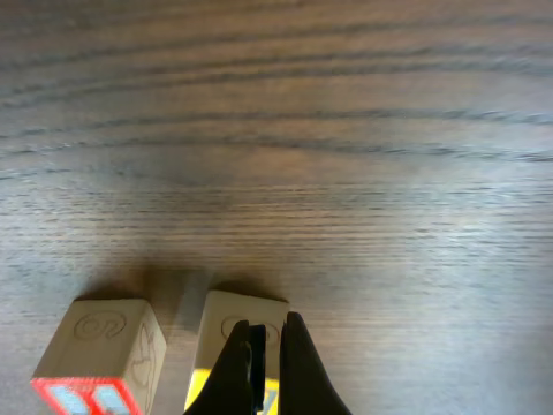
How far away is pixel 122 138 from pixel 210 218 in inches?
1.29

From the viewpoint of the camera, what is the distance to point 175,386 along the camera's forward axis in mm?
169

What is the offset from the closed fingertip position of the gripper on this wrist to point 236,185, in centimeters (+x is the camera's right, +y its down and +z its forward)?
(-0.5, -4.0, 0.8)

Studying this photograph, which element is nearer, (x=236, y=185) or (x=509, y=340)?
(x=236, y=185)

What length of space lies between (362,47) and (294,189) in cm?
3.9

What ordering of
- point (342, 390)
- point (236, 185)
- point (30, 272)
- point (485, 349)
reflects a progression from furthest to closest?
point (342, 390) → point (485, 349) → point (30, 272) → point (236, 185)

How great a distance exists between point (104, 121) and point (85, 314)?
0.239 ft

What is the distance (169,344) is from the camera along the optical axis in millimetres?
148

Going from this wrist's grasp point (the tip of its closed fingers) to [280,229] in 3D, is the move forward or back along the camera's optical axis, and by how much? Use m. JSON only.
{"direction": "forward", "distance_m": 0.017}

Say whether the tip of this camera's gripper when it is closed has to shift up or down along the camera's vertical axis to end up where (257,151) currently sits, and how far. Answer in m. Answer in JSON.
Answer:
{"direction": "up", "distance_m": 0.048}

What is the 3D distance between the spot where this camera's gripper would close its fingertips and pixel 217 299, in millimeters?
34

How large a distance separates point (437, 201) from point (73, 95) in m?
0.10

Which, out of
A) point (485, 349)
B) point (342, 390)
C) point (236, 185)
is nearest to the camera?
point (236, 185)

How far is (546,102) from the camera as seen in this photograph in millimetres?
89

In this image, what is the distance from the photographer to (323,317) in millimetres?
137

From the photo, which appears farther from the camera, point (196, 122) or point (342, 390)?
point (342, 390)

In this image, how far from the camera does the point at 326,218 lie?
109mm

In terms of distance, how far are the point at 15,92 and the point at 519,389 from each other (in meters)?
0.21

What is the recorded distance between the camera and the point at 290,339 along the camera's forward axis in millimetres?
82

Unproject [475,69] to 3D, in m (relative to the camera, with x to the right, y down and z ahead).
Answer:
(0.044, -0.031, 0.085)

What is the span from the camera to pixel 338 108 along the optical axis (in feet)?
0.29

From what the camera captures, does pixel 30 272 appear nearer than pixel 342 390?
Yes

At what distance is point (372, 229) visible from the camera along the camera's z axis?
112mm

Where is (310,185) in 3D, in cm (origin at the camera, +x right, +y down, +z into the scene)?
(0.9, -0.6, 10.3)

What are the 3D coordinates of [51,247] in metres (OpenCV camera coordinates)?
(-0.073, 0.013, 0.118)

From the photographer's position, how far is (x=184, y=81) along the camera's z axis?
86mm
